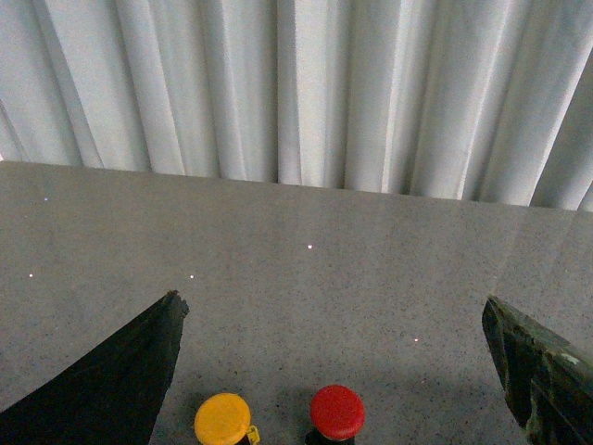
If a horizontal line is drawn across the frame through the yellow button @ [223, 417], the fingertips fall above it.
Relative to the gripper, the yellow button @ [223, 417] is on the left.
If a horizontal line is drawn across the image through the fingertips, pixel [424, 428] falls below it.
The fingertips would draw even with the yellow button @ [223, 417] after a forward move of 0.072 metres.
